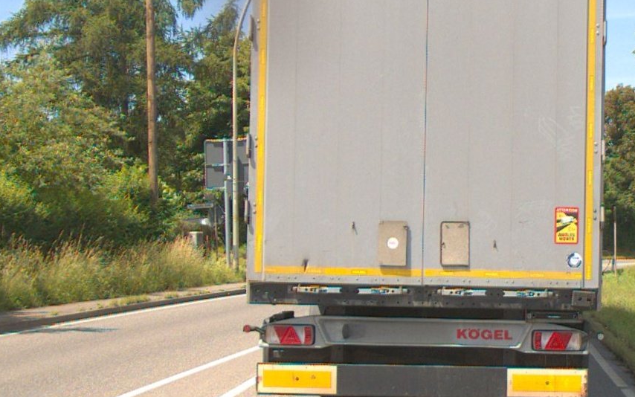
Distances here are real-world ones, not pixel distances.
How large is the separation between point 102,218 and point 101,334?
37.1 ft

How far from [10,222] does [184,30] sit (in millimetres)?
19830

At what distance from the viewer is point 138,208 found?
109ft

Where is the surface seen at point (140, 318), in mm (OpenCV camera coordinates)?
(-3097, 2024, 21767)

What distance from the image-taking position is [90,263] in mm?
26007

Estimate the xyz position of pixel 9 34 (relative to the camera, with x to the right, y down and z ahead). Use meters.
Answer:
(-9.62, -4.91, 39.66)

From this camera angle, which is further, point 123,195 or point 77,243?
point 123,195

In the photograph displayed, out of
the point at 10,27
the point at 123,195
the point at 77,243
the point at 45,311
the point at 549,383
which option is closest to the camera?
the point at 549,383

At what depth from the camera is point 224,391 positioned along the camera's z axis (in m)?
11.8

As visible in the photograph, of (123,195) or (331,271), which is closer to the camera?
(331,271)

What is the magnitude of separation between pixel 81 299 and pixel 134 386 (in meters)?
12.7

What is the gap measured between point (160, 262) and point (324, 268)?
21.2 m

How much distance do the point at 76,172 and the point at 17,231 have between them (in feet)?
9.51

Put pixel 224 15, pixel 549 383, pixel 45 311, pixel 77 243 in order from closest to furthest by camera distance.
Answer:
pixel 549 383 → pixel 45 311 → pixel 77 243 → pixel 224 15

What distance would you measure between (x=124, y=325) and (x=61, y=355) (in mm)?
4772

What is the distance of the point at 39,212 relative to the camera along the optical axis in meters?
25.5

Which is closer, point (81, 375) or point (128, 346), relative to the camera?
point (81, 375)

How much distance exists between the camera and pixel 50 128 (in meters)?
26.8

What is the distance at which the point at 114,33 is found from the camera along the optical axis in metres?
38.8

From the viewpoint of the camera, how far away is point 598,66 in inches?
328

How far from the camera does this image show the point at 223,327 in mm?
20267

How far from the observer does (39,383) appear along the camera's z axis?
1272cm

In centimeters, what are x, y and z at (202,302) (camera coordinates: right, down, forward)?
(-248, 216, 2670)
